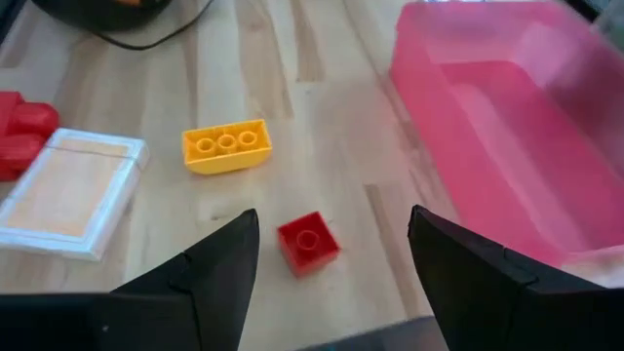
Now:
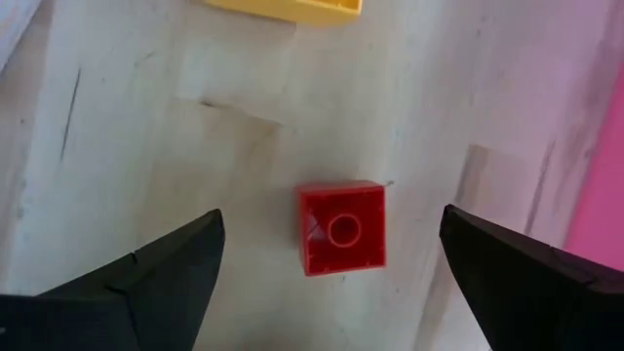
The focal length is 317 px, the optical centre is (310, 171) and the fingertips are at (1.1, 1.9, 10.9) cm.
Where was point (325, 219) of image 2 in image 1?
[293, 237]
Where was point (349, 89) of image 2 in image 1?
[284, 183]
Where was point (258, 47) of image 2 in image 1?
[232, 185]
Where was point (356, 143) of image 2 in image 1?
[300, 207]
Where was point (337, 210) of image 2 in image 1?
[298, 230]
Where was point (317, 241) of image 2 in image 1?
[294, 249]
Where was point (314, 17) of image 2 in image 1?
[252, 159]
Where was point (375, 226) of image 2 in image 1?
[324, 231]
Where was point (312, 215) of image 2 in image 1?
[285, 237]
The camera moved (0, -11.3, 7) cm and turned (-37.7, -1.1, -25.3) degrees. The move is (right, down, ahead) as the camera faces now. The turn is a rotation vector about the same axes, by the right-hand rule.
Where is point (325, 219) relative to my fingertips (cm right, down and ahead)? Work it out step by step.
Match in image 1: (293, 237)
Lens distortion: small
With the camera's turn undone = (293, 237) rotated by (37.7, 1.1, 25.3) degrees = (319, 10)
Parallax in y = 10 - 219 = -209 px
Pixels from centre = 10 - 171 = -161 px
Depth = (focal length × move down - pixels from centre × move ahead) / parallax = (317 × (-11.3) - (-161) × 7) / (-209) = (-3582.1 - (-1127)) / (-209) = -2455.1 / (-209) = 11.7 cm
Right of the camera = (x - centre x) × depth / focal length = (325 - 310) × 11.7 / 317 = 0.6 cm
Down from the camera = (y - centre y) × depth / focal length = (219 - 171) × 11.7 / 317 = 1.8 cm
From the fingertips = (right, down, depth) - fingertips = (0.6, 1.8, 11.7) - (1.1, 1.9, 10.9) = (-0.5, -0.1, 0.8) cm
Between the fingers? maybe
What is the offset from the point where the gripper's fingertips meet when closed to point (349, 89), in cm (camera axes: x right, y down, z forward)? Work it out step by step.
Match in image 1: (284, 183)
Lens distortion: small
With the camera's turn undone = (284, 183) rotated by (37.7, 1.1, 25.3) degrees = (336, -62)
Parallax in y = -62 - 89 = -151 px
Pixels from centre = -62 - 171 = -233 px
Depth = (focal length × move down - pixels from centre × move ahead) / parallax = (317 × (-11.3) - (-233) × 7) / (-151) = (-3582.1 - (-1631)) / (-151) = -1951.1 / (-151) = 12.9 cm
Right of the camera = (x - centre x) × depth / focal length = (349 - 310) × 12.9 / 317 = 1.6 cm
Down from the camera = (y - centre y) × depth / focal length = (89 - 171) × 12.9 / 317 = -3.3 cm
From the fingertips = (right, down, depth) - fingertips = (1.6, -3.3, 12.9) - (1.1, 1.9, 10.9) = (0.5, -5.2, 2.0) cm
Between the fingers? no
